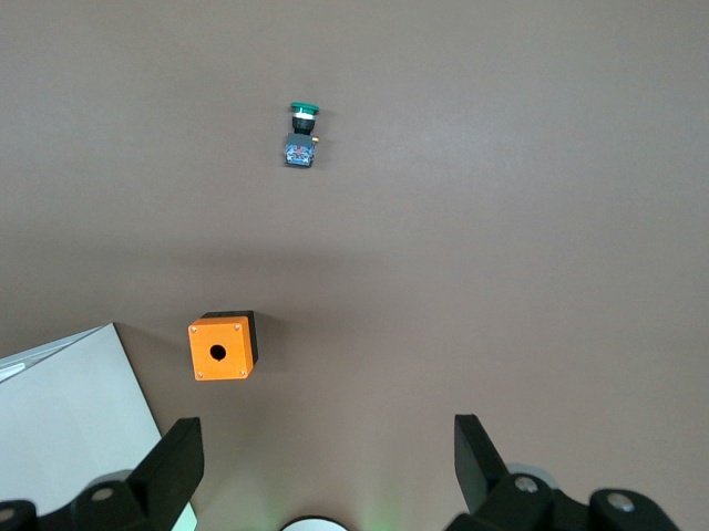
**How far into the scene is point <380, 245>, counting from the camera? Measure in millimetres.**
604 millimetres.

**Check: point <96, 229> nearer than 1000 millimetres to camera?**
Yes.

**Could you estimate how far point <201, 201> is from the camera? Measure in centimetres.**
59.9 centimetres.

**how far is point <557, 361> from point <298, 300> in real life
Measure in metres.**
0.391 metres.

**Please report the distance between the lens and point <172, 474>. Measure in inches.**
4.9 inches.

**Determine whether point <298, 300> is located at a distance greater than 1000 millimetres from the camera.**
No.

